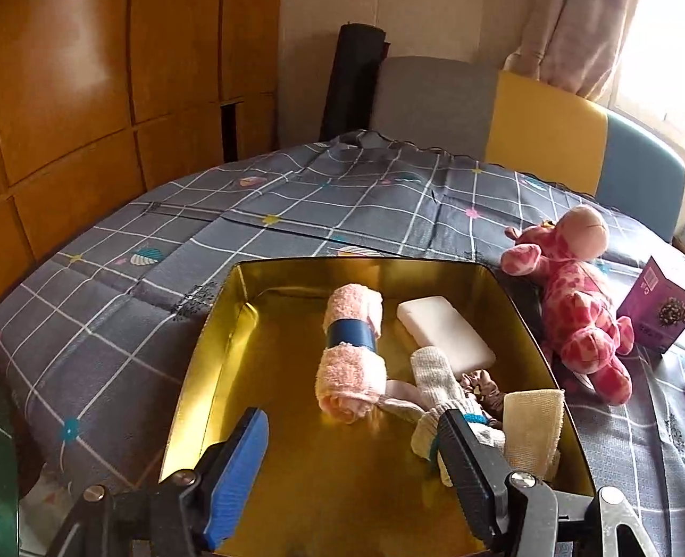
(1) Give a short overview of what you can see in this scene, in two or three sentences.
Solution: A shiny gold tray sits on a grey checked cover, holding a rolled pink towel with a dark blue band, a pale rectangular block, a knitted glove and a few other soft items. A pink spotted plush toy and a purple box are to the right of the tray. Behind them are a padded headboard in grey, yellow and blue, wooden panels and a curtained window.
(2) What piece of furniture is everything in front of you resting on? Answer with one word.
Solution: Bed
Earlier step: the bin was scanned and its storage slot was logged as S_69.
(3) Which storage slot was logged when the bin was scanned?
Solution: Slot S_69
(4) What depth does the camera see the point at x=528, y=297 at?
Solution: Close to 390 mm.
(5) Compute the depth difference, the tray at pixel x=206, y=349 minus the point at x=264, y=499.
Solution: It's 65 mm deeper.
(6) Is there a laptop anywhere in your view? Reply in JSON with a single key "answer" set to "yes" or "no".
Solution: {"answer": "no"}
